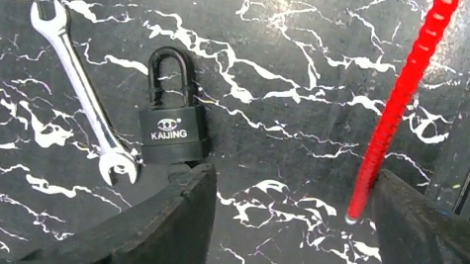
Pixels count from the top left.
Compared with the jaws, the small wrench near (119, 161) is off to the left.
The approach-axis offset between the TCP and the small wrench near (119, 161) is 14.7 cm.
